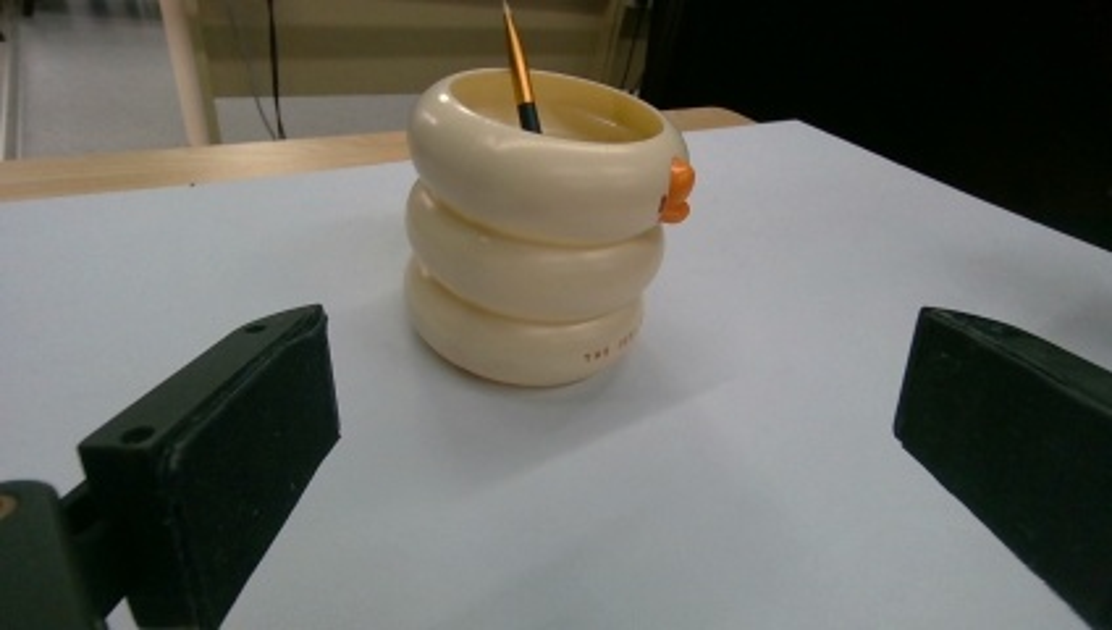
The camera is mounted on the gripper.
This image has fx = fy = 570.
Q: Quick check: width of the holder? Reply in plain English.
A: The estimated width of the holder is 9.6 centimetres.
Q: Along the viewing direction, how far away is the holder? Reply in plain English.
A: Seen from the camera, the holder lies at a depth of 18.4 centimetres.
